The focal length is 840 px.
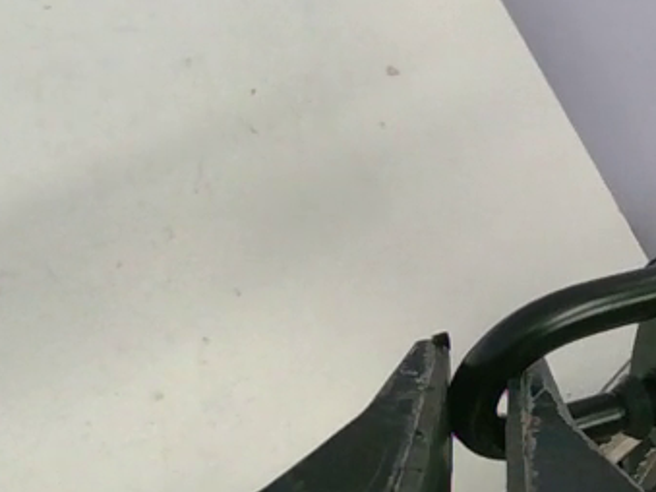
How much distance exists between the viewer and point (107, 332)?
0.496m

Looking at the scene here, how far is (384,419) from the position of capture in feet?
0.351

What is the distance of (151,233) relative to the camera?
52.9 centimetres

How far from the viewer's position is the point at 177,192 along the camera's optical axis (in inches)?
21.48

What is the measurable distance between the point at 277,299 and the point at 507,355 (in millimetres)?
432

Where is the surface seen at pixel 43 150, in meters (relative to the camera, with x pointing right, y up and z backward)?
(-0.154, 0.053, -0.513)

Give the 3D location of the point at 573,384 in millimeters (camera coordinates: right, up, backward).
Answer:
(204, -116, -673)

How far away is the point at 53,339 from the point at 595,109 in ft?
1.806

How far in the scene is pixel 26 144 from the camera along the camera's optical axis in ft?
1.671

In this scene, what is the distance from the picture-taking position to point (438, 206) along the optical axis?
0.657m

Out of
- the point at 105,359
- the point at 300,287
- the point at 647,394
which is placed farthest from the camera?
the point at 300,287

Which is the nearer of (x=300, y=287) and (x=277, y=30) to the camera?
(x=300, y=287)

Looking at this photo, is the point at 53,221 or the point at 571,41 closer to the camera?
the point at 53,221

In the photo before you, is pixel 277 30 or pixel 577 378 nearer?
pixel 277 30

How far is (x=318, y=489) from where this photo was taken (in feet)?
0.282

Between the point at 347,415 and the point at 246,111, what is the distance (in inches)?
8.46

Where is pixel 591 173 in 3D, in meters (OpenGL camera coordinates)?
(0.252, 0.071, -0.779)

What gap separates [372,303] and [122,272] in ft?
0.552

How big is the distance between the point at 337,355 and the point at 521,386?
450 mm

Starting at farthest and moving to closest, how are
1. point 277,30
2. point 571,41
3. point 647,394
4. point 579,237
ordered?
point 571,41 > point 579,237 > point 277,30 > point 647,394

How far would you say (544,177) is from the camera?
739mm

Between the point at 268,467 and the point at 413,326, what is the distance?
0.153 meters

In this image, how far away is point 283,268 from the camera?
0.566 m
